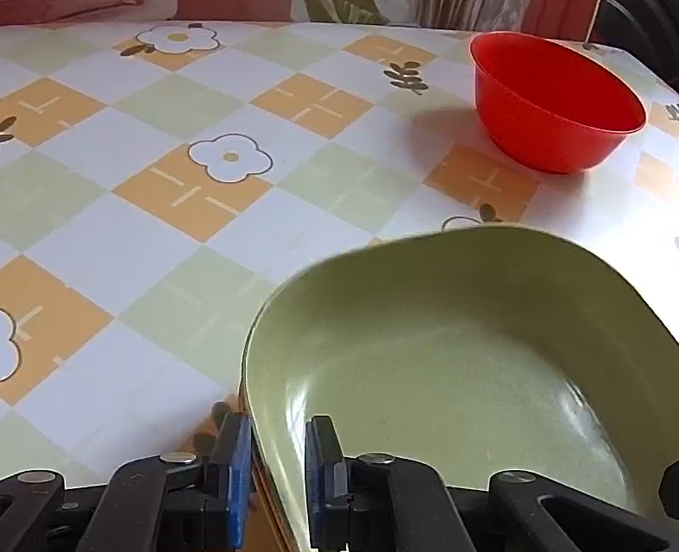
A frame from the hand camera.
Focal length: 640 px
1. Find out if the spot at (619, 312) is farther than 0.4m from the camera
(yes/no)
No.
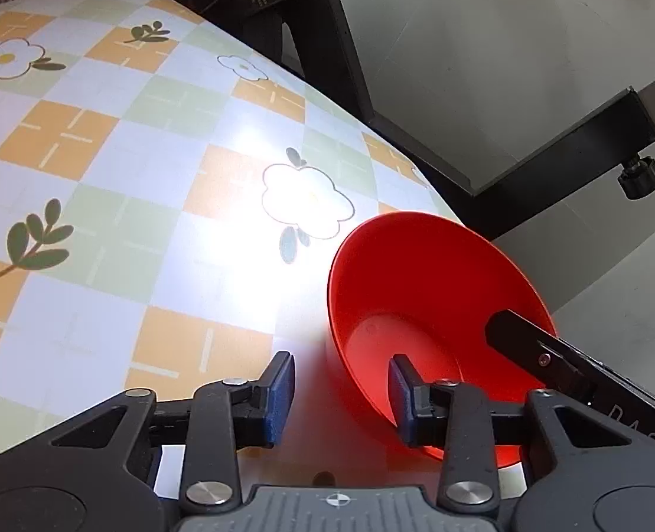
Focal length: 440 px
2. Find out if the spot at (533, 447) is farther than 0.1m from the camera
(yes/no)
No.
